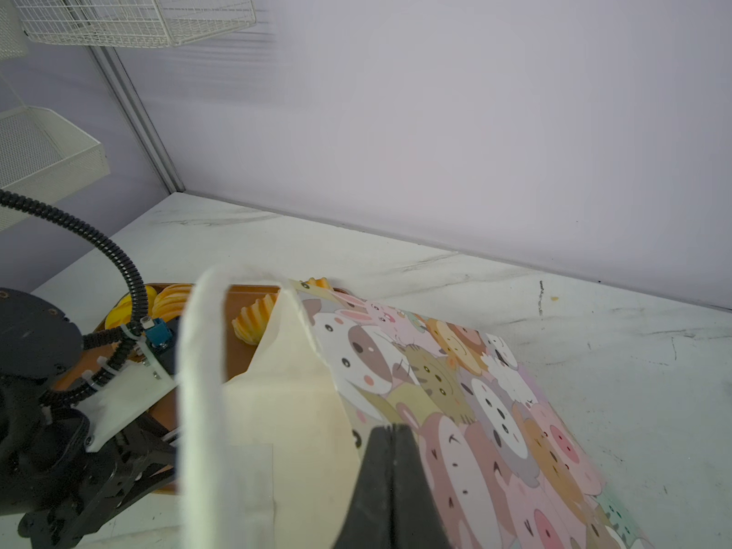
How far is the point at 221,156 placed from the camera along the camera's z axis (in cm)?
68.9

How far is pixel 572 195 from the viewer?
1.427 ft

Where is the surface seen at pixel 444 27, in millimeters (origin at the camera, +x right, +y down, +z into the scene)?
(99, -291, 373)

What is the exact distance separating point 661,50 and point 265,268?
591 millimetres

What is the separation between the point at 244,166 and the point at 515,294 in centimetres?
59.3

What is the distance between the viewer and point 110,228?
710mm

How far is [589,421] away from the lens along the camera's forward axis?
1.142 feet

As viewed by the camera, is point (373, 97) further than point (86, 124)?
No

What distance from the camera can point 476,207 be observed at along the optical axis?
1.677 feet

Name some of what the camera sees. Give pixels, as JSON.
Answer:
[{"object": "paper bag", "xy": [453, 380]}]

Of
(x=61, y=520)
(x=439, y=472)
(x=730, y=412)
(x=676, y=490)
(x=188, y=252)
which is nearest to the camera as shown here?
(x=439, y=472)

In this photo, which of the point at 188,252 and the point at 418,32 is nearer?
the point at 418,32

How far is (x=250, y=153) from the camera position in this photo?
2.124ft

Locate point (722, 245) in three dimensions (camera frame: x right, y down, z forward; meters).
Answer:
(0.500, -0.038, 0.393)

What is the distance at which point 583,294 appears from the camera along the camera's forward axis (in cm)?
46.5

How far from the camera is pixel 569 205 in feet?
1.462

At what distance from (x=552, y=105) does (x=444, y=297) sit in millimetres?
288

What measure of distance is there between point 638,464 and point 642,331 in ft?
0.601
